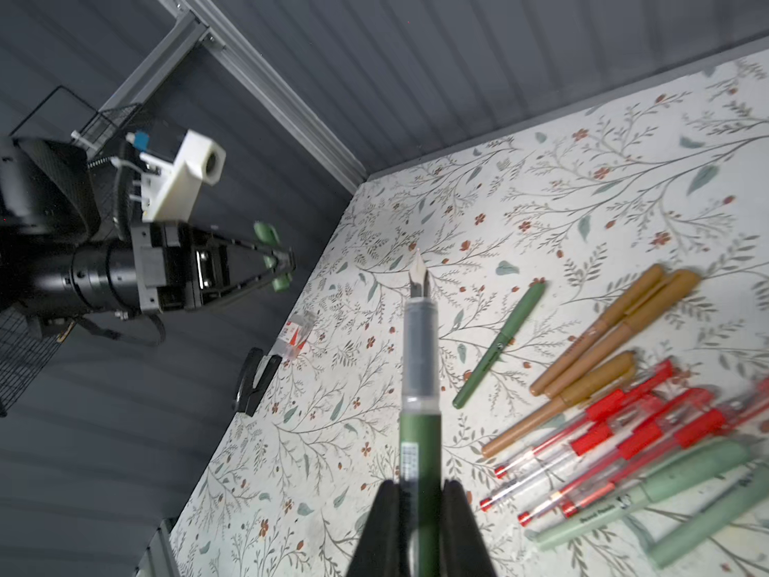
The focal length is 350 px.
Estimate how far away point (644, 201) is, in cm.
31.7
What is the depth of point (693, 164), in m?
0.30
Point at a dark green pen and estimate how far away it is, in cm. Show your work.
Pixel: (535, 291)
Opposite edges: (454, 406), (542, 282)
Size in pixels = √((542 − 454)² + (406 − 282)²) = 152 px
Physical size ≈ 14.1 cm
Depth = focal length × physical size ÷ size in pixels = 350 × 14.1 ÷ 152 = 32.5 cm
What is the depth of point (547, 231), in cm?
37.3
